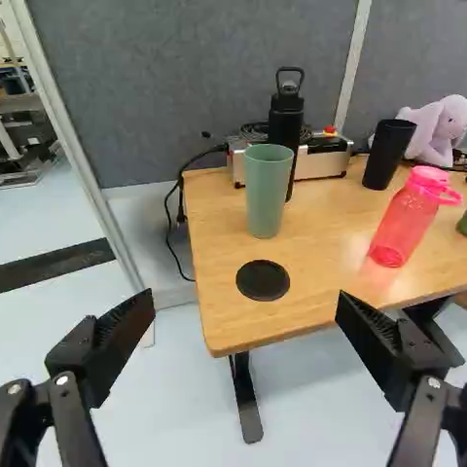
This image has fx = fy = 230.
Question: For a 16 centimeters opening, is the green cup narrow enough? Write 1 for yes and 0 for no.
Answer: 1

Question: Which of these two is further from the camera: the black tumbler @ (394, 133), the green cup?
Answer: The black tumbler.

Question: Find the true width of the black tumbler @ (394, 133).
Answer: 7.6 centimeters.

Question: Can you estimate how long the green cup is?
Answer: 18.2 centimeters.

